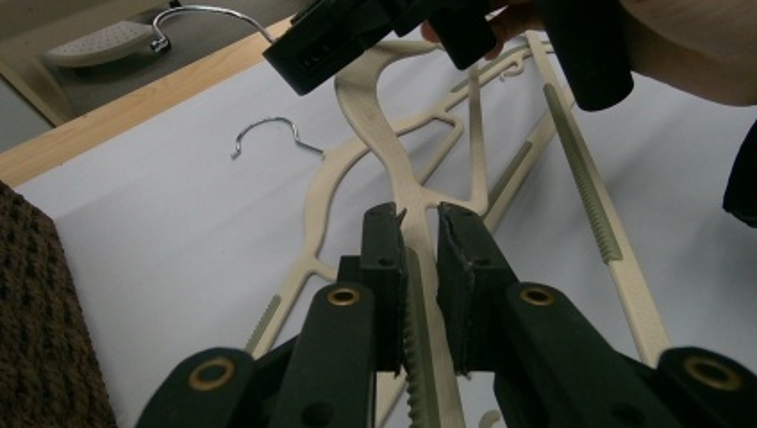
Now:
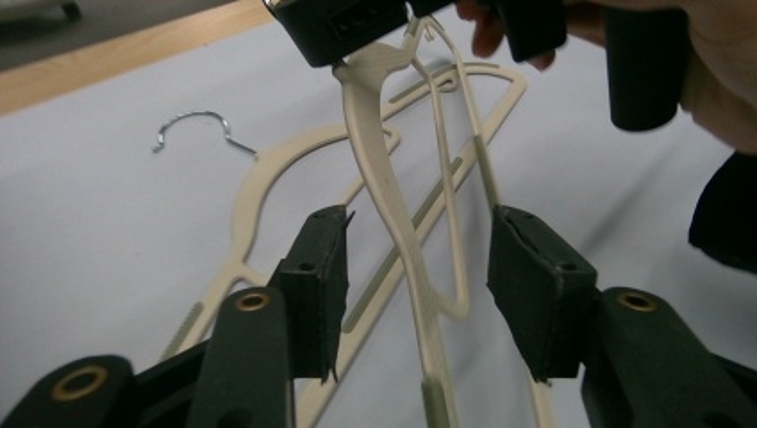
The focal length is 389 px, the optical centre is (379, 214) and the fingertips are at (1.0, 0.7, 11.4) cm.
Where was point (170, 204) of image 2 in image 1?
[248, 205]
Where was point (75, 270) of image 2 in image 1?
[172, 268]
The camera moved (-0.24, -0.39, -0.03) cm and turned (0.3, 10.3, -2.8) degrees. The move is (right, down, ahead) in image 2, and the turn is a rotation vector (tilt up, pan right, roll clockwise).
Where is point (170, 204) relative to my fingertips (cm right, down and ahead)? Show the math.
Same point in image 1: (248, 205)
Lens distortion: small
With the camera's turn undone = (248, 205) rotated by (-0.3, -10.3, 2.8) degrees = (165, 198)
Disparity in y = 198 − 204 = -6 px, too small to triangulate
Depth by eye ≈ 24.3 cm
Right of the camera = (x − centre x) × depth ÷ focal length = (170 − 379) × 24.3 ÷ 389 = -13.1 cm
Down from the camera = (y − centre y) × depth ÷ focal length = (204 − 214) × 24.3 ÷ 389 = -0.6 cm
From the fingertips = (right, down, depth) − fingertips = (-13.1, -0.6, 24.3) − (1.0, 0.7, 11.4) = (-14.1, -1.3, 12.9) cm
Between the fingers? no
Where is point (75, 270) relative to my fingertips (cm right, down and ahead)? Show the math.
Same point in image 1: (172, 268)
Lens distortion: small
With the camera's turn undone = (172, 268) rotated by (-0.3, -10.3, 2.8) degrees = (68, 264)
Disparity in x = 68 − 75 = -7 px, too small to triangulate
Depth by eye ≈ 21.3 cm
Right of the camera ≈ -16.8 cm
Down from the camera ≈ 3.1 cm
From the fingertips = (right, down, depth) − fingertips = (-16.8, 3.1, 21.3) − (1.0, 0.7, 11.4) = (-17.8, 2.4, 9.9) cm
Between the fingers? no
